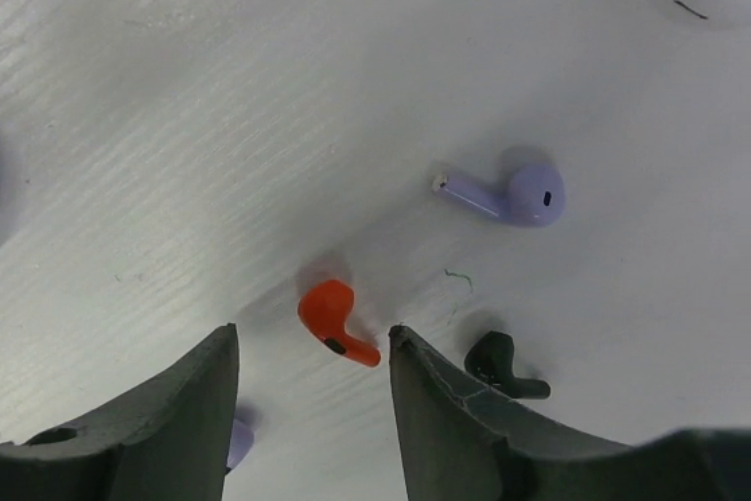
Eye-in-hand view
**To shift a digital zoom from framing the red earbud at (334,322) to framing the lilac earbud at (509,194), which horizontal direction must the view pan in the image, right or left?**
Right.

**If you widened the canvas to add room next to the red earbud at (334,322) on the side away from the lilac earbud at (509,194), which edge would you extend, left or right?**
Left.

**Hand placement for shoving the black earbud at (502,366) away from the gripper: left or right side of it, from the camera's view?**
Left.

